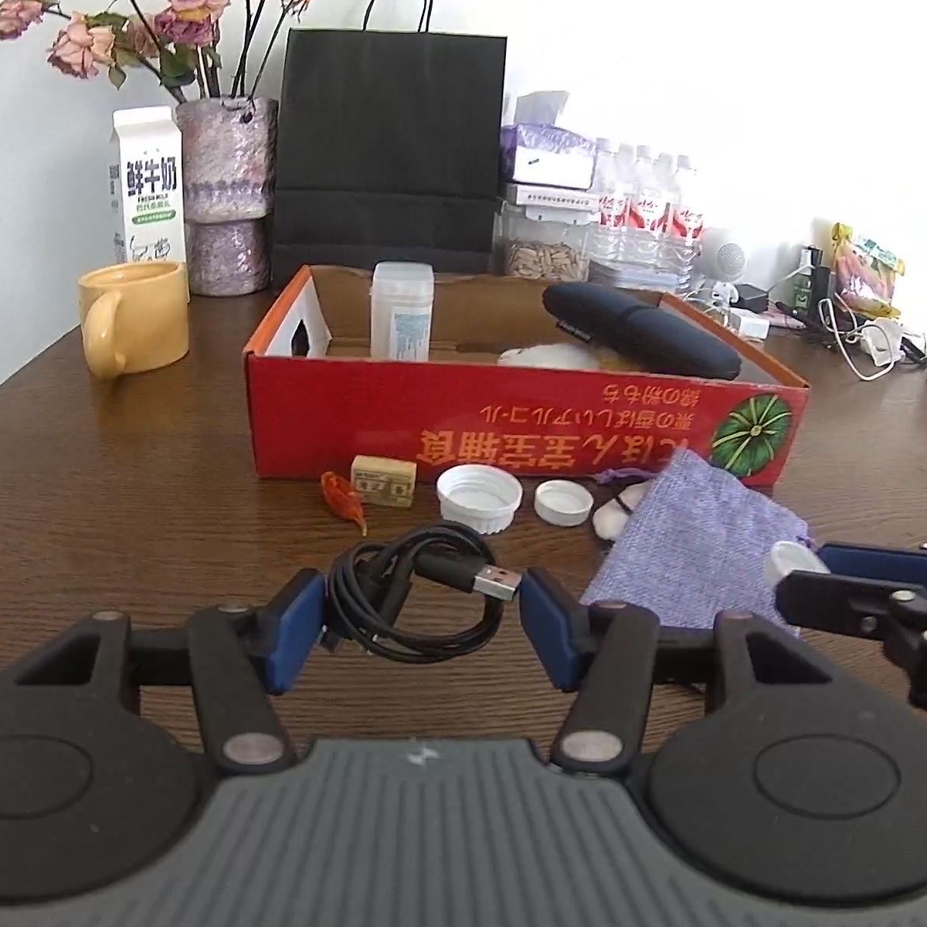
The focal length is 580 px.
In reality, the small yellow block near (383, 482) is 0.032 metres wide.
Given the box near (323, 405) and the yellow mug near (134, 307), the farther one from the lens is the yellow mug.
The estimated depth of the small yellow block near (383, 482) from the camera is 0.285 metres.
